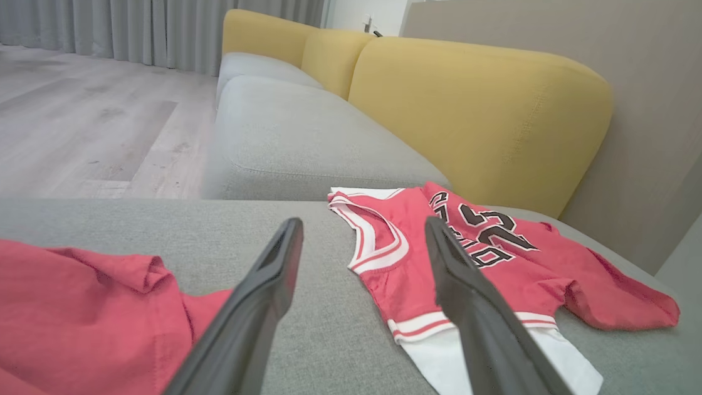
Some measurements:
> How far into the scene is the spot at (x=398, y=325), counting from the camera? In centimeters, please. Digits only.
23
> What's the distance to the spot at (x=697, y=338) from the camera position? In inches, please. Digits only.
13
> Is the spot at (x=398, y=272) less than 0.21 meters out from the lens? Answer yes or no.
no
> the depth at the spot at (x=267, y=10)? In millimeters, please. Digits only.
3128
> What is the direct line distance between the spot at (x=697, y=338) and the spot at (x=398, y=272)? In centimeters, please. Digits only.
38
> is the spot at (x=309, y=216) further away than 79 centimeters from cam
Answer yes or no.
no
